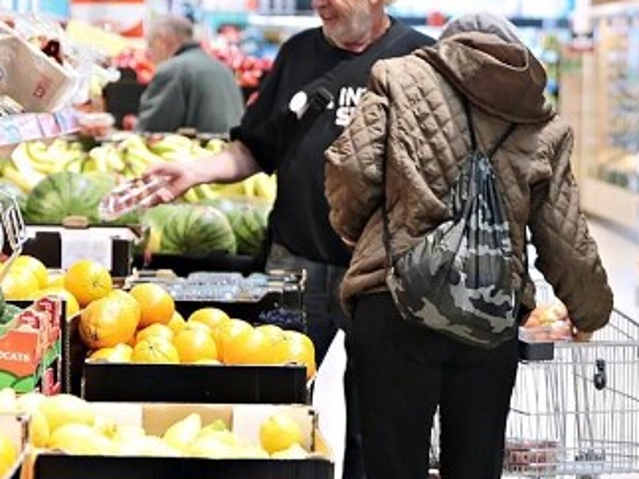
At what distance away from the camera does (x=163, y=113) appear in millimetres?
10779

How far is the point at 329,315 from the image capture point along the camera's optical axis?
16.5 feet

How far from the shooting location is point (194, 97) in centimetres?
1070

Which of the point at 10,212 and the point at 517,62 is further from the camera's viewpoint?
the point at 10,212

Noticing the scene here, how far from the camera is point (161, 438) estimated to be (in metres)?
3.41

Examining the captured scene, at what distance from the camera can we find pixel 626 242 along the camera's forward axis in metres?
17.4

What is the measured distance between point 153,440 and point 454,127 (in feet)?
3.87

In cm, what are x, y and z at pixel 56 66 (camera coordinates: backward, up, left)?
(-447, 41, 62)

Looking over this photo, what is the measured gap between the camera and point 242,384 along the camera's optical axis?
12.5ft

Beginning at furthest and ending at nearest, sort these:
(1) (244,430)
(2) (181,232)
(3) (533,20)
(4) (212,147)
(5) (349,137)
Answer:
(3) (533,20) → (4) (212,147) → (2) (181,232) → (5) (349,137) → (1) (244,430)

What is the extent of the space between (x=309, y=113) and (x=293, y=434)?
1724 millimetres

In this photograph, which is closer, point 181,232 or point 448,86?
point 448,86

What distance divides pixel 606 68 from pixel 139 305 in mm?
14088

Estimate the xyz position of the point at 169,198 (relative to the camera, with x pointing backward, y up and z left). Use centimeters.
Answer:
(-501, 11, 40)

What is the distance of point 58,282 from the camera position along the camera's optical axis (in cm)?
475

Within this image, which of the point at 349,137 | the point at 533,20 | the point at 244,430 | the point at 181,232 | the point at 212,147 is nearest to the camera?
the point at 244,430

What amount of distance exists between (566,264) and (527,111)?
1.18 feet

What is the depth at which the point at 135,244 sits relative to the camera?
19.8 ft

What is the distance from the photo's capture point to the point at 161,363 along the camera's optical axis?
393 centimetres

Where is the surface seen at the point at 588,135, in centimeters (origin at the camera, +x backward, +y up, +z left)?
(-1980, 109, -282)

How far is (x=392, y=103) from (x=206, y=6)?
1332 inches

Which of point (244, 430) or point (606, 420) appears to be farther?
point (606, 420)

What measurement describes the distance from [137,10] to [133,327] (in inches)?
468
